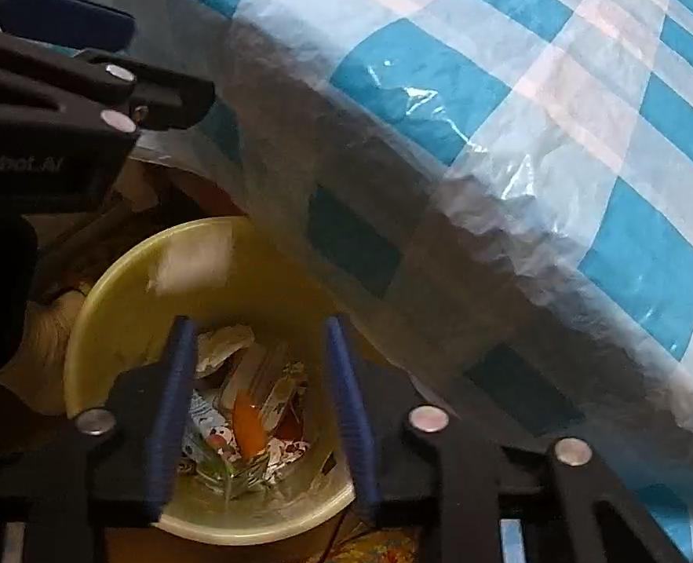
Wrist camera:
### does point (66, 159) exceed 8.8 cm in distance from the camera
no

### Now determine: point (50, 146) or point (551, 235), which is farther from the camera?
point (551, 235)

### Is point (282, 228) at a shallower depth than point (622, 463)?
no

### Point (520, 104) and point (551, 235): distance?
around 5.9 cm

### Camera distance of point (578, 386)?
around 17.7 cm

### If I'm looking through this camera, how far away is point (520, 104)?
around 17.8 cm

